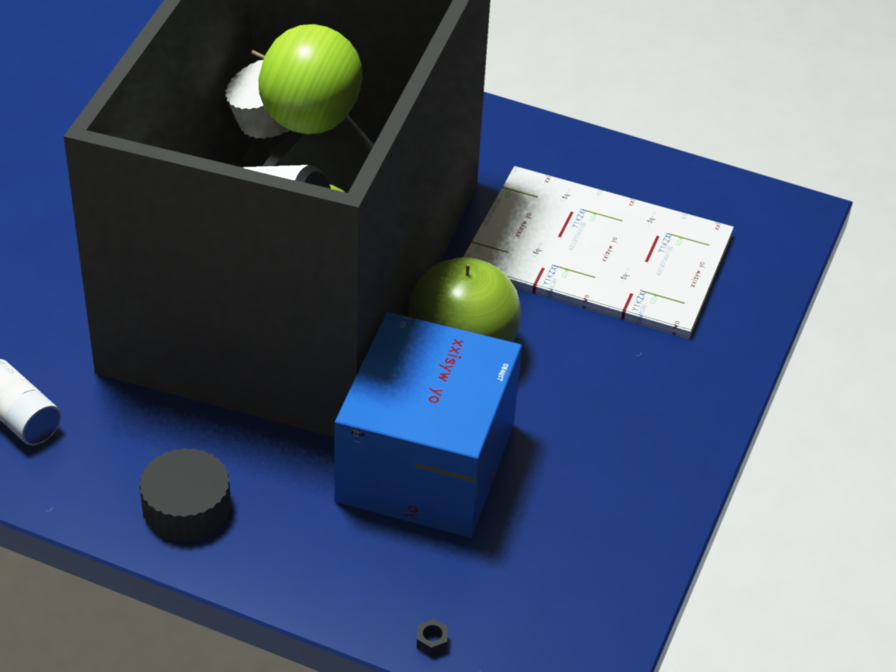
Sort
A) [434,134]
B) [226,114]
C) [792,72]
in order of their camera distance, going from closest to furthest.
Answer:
[434,134], [226,114], [792,72]

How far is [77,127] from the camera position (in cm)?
119.6

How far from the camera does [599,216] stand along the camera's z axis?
1.476 meters

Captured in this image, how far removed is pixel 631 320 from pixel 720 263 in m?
0.102

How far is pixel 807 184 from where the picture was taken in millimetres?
2925

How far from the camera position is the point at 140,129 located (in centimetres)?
128.5

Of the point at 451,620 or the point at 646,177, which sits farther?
the point at 646,177

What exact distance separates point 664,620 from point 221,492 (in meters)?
0.305

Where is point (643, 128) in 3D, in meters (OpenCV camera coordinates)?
(0.316, -0.337, 3.008)

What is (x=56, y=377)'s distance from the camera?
4.399ft

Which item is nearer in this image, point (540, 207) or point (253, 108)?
point (253, 108)

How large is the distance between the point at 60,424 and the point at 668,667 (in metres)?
1.153

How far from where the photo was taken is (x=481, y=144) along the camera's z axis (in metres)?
1.549

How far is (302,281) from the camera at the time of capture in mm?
1214

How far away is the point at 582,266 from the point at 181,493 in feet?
1.245

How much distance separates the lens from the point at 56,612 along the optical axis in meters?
2.284

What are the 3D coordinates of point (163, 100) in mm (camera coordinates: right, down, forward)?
(-202, -167, 1315)
